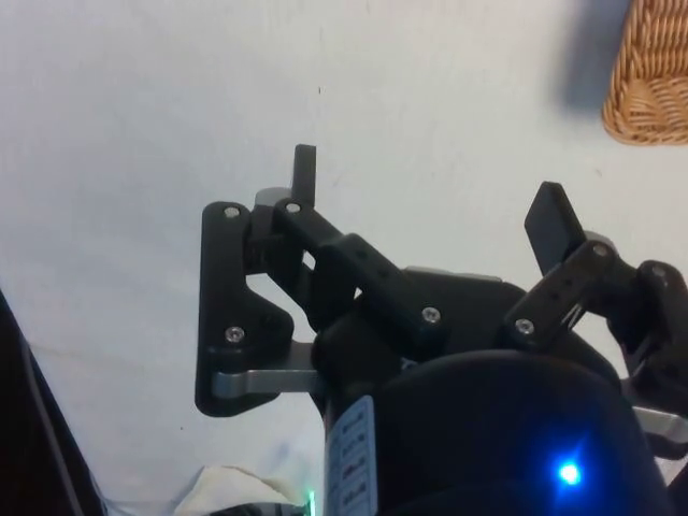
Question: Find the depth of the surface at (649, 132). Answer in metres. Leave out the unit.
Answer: 0.48

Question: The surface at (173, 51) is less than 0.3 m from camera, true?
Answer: No.

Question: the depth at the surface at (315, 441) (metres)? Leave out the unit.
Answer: 0.82

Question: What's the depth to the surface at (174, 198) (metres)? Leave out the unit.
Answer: 0.55

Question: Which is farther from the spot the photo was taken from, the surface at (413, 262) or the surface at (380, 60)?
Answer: surface at (413, 262)

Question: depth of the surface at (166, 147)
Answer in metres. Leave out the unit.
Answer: 0.52

